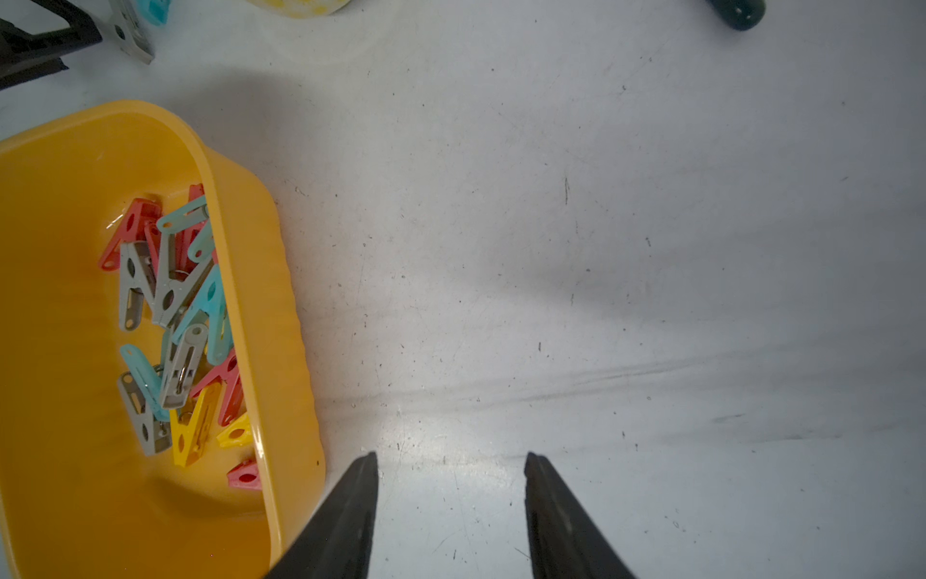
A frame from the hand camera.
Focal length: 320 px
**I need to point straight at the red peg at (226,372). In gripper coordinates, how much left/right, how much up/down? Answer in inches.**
Move the gripper 5.7 in left and 1.9 in down.

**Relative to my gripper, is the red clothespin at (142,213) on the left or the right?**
Easy: left.

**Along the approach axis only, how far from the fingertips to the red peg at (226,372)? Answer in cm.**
About 9.9 cm, forward only.

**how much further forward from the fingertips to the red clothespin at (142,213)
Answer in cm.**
Approximately 14.9 cm.

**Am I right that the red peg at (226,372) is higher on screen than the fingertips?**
Yes.

